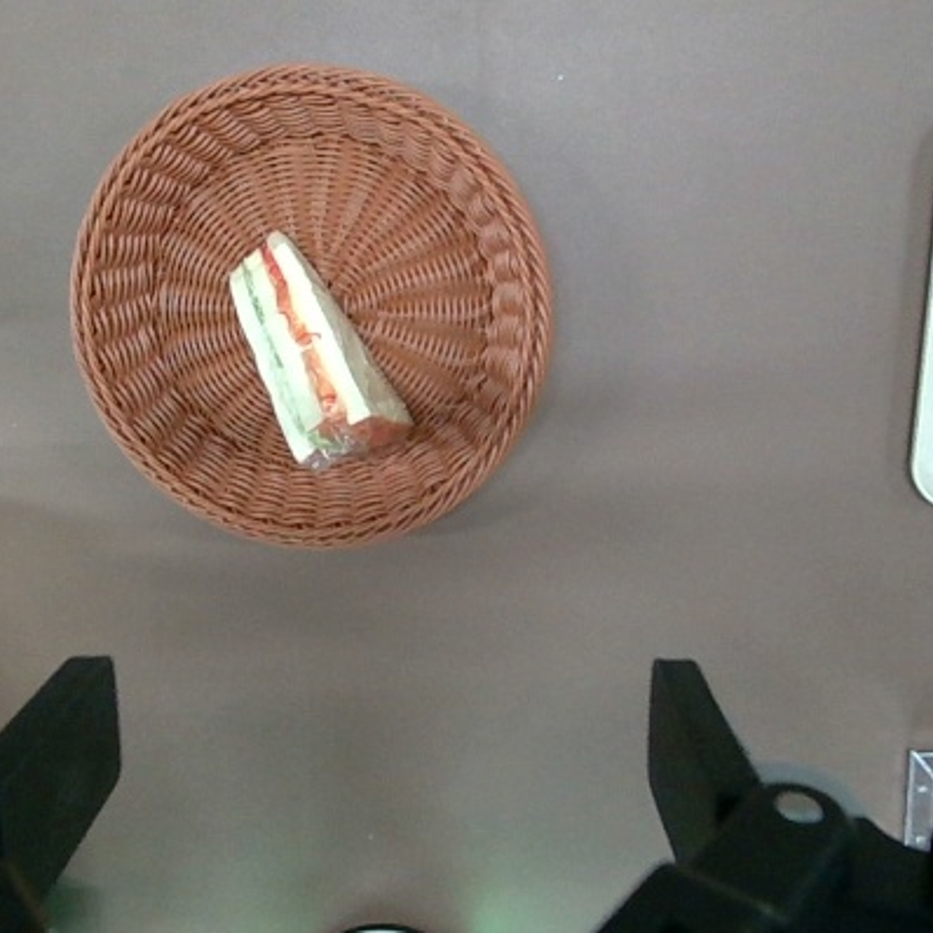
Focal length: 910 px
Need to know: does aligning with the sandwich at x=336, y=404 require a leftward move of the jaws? Yep
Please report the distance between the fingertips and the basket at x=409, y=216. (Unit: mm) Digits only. 444
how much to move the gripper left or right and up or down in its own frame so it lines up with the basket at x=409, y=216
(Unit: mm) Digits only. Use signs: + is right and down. -17, -87
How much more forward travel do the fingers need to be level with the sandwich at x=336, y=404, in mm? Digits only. 332
